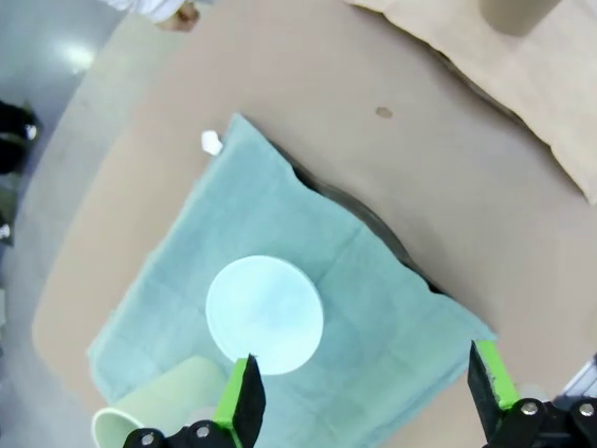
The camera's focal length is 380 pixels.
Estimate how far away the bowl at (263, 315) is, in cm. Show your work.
Physical size ≈ 11.5 cm
Opposite edges: (209, 288), (320, 338)
Size in the image = √((320 − 209)² + (338 − 288)²) = 122 px
Depth = focal length × physical size / size in the image = 380 × 11.5 / 122 = 35.8 cm
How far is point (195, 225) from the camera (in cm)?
38.1
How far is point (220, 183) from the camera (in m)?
0.37
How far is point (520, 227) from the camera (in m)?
0.36
